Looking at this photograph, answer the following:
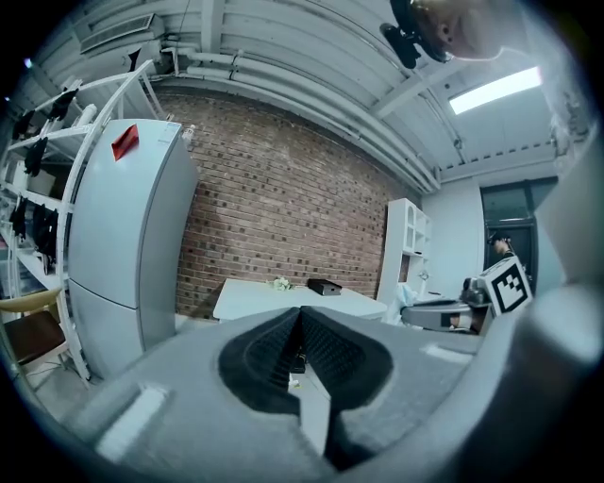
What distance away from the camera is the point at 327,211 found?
4.757ft

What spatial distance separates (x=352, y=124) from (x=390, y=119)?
0.67 meters

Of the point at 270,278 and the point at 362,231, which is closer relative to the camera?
the point at 270,278

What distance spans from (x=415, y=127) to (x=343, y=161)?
1243 mm

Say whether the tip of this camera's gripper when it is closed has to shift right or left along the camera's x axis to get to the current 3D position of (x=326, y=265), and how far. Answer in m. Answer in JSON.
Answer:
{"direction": "right", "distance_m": 0.244}

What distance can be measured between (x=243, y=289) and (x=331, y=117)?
1867 millimetres

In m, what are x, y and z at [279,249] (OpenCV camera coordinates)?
(-0.191, 0.091, 1.250)

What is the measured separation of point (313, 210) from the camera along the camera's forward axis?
1384 mm

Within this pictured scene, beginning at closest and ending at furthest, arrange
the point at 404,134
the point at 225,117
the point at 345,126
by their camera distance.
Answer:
the point at 225,117 < the point at 345,126 < the point at 404,134

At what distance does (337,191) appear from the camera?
150.3 cm

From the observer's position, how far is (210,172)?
101.4cm

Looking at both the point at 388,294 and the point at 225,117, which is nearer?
the point at 225,117

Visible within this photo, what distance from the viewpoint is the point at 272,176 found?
122.2 cm

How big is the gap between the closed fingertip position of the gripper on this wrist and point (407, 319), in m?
0.18

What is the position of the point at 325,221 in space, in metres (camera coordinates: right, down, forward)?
(0.241, -0.184, 1.435)

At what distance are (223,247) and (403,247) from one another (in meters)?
1.91

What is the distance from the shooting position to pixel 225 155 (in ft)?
3.46

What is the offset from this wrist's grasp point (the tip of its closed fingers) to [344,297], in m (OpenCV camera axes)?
(0.370, 0.455, 1.053)

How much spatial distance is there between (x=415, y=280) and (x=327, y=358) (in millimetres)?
2470

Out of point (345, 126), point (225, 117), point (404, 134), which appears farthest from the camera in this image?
point (404, 134)

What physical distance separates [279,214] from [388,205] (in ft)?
5.30

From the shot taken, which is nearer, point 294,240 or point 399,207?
point 294,240

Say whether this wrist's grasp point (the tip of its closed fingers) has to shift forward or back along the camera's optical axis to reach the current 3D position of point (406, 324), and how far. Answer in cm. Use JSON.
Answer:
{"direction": "forward", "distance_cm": 6.8}

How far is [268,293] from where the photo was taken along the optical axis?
0.95 metres

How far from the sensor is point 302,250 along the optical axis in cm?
133.4

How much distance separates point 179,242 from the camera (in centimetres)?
84.8

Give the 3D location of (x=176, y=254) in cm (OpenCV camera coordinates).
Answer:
(-87.3, 10.5, 80.8)
